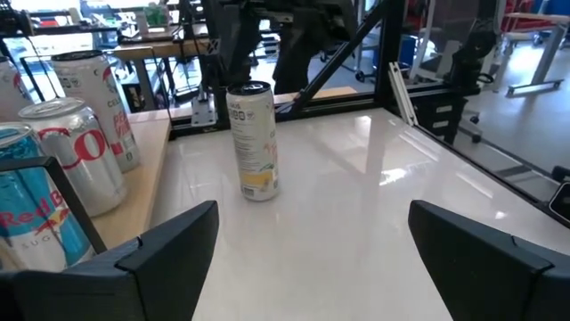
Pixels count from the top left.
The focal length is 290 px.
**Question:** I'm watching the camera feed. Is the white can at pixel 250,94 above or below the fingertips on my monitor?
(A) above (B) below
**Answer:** (A) above

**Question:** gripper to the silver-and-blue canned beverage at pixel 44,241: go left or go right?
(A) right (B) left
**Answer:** (B) left

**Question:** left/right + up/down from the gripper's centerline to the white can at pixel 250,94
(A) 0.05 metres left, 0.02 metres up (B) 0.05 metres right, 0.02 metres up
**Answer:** (A) 0.05 metres left, 0.02 metres up

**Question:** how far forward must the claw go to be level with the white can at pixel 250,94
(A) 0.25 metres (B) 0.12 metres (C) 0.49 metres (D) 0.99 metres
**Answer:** (A) 0.25 metres

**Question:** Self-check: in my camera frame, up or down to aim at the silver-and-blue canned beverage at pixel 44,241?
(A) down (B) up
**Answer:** (A) down

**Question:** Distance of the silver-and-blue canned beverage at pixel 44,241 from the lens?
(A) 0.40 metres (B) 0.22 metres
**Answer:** (B) 0.22 metres

